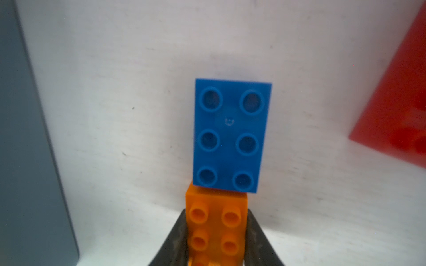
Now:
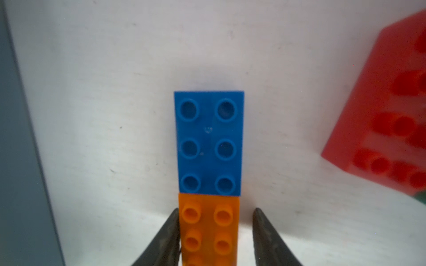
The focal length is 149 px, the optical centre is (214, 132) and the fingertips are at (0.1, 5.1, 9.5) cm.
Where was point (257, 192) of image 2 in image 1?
[276, 177]
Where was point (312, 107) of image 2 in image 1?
[341, 84]
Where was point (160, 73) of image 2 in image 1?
[176, 49]
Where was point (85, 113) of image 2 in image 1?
[96, 93]
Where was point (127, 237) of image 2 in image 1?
[140, 222]
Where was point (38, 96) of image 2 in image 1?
[46, 74]
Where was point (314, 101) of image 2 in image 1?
[344, 78]
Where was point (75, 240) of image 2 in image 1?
[88, 224]
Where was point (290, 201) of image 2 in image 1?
[312, 187]
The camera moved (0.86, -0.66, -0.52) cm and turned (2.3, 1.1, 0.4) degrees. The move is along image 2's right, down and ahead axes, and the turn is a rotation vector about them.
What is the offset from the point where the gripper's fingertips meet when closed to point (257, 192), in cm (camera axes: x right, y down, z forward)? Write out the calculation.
Same point in image 1: (276, 177)
Lens distortion: small
With the camera's turn undone = (276, 177) rotated by (-2.3, -1.1, -0.4) degrees = (274, 183)
Parallax in x = 274 - 257 = 17 px
Pixels from centre = 274 - 214 = 60 px
Depth = (focal length × move right - pixels from centre × move ahead) / parallax = (149 × 0.86 - 60 × (-0.52)) / 17 = (128.14 - (-31.2)) / 17 = 159.34 / 17 = 9.4 cm
Right of the camera ≈ 2.7 cm
Down from the camera ≈ 3.5 cm
Offset = (right, down, depth) - fingertips = (2.7, 3.5, 9.4) - (0.1, 5.1, 9.5) = (2.6, -1.6, -0.1) cm
Between the fingers? maybe
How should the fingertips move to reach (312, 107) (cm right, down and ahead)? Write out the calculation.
Same point in image 1: (341, 84)
Lens distortion: small
With the camera's turn undone = (341, 84) rotated by (-2.3, -1.1, -0.4) degrees = (334, 90)
Parallax in x = 334 - 312 = 22 px
Pixels from centre = 334 - 214 = 120 px
Depth = (focal length × move right - pixels from centre × move ahead) / parallax = (149 × 0.86 - 120 × (-0.52)) / 22 = (128.14 - (-62.4)) / 22 = 190.54 / 22 = 8.7 cm
Right of the camera ≈ 5.7 cm
Down from the camera ≈ -1.3 cm
Offset = (right, down, depth) - fingertips = (5.7, -1.3, 8.7) - (0.1, 5.1, 9.5) = (5.6, -6.4, -0.8) cm
Between the fingers? no
